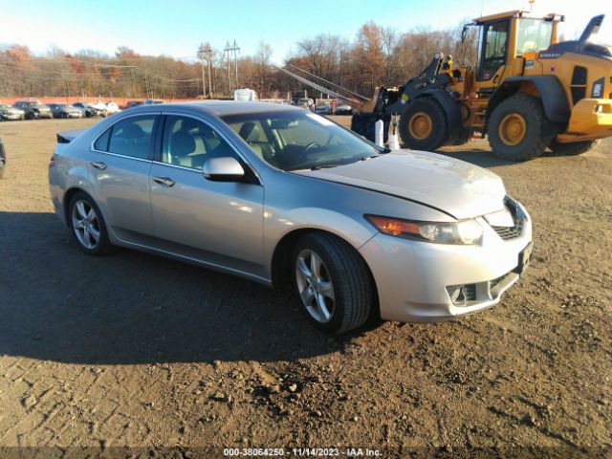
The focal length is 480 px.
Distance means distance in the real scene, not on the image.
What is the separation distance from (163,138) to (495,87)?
9886 millimetres

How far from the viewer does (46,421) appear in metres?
2.65

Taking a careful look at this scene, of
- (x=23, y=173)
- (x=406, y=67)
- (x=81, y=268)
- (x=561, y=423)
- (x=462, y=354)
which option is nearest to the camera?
(x=561, y=423)

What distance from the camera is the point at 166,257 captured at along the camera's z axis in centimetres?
458

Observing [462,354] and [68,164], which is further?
[68,164]

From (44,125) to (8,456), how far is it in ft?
115

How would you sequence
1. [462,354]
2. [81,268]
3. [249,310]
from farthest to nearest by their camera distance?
1. [81,268]
2. [249,310]
3. [462,354]

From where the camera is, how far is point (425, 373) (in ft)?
9.80

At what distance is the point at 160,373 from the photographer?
3070 mm

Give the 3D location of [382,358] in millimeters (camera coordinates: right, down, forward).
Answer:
(498, 842, 3166)

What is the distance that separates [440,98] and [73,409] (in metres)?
11.6

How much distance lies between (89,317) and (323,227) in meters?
2.05

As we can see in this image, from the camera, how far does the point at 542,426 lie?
98.2 inches

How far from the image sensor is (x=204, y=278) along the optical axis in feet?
14.9

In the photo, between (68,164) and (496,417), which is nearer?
(496,417)

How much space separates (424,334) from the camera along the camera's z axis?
346cm

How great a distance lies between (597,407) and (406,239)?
1368 mm

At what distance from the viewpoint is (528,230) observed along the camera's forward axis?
142 inches

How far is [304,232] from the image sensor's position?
3438mm

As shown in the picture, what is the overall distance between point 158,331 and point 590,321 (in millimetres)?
3170

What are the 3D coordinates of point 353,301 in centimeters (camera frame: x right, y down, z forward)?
(31, 47, 315)

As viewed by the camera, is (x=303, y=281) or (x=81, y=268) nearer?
(x=303, y=281)

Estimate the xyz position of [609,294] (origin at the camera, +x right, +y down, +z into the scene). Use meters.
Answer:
(2.50, 0.53, 3.98)
